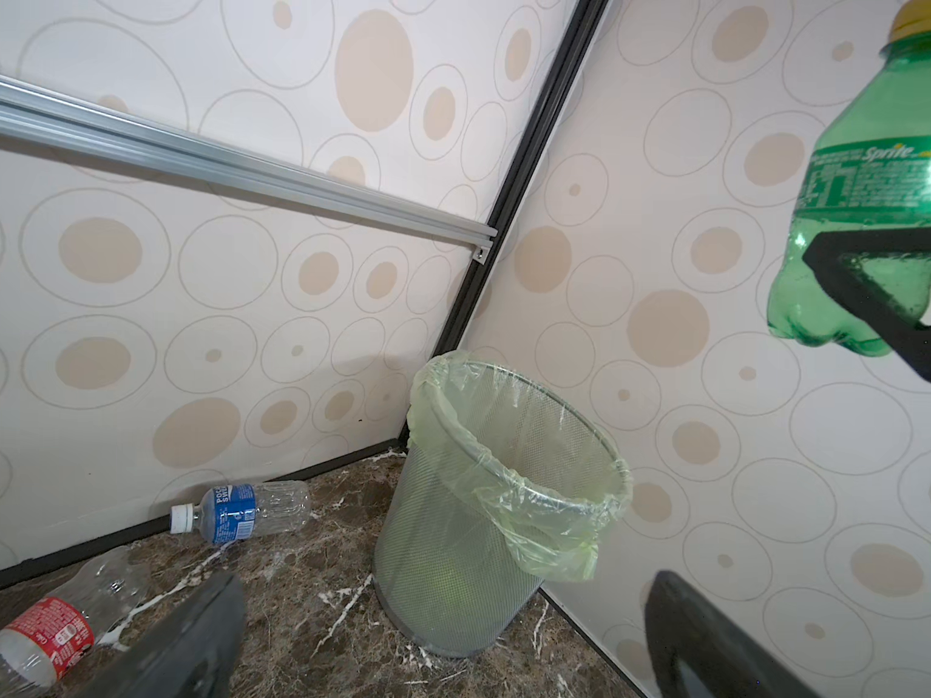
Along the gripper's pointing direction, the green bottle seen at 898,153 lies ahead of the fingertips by 14.8 cm.
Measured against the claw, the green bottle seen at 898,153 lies right.
